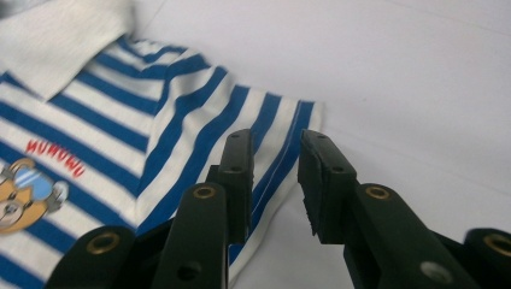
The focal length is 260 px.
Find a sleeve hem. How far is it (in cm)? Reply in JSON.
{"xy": [283, 121], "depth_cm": 14.4}
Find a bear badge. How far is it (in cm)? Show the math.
Position in the image: (29, 194)
Endpoints: (33, 161), (33, 223)
Span in pixels = 223 - 161 = 62 px
Actual span: about 3.3 cm
Depth = focal length * actual span / span in pixels = 260 * 3.3 / 62 = 13.8 cm
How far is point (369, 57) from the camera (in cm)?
15.6
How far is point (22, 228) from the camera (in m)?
0.128
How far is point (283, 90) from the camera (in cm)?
15.0
